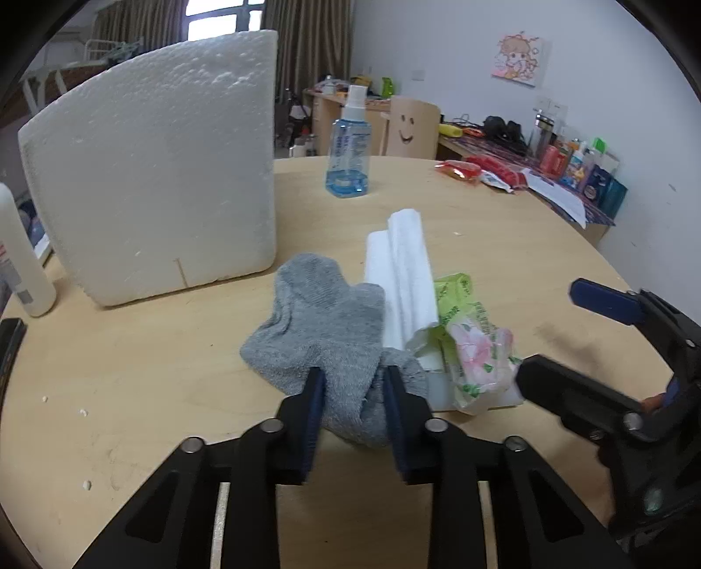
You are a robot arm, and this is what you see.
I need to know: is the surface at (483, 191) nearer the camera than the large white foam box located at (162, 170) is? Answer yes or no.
No
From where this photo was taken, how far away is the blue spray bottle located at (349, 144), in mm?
Around 245 millimetres
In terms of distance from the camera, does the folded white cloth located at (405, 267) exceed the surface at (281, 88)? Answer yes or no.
No
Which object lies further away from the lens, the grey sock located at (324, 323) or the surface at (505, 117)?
The surface at (505, 117)
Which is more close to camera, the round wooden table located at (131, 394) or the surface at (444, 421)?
The surface at (444, 421)
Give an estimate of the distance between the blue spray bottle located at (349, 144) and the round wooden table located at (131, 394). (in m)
Around 0.286 metres
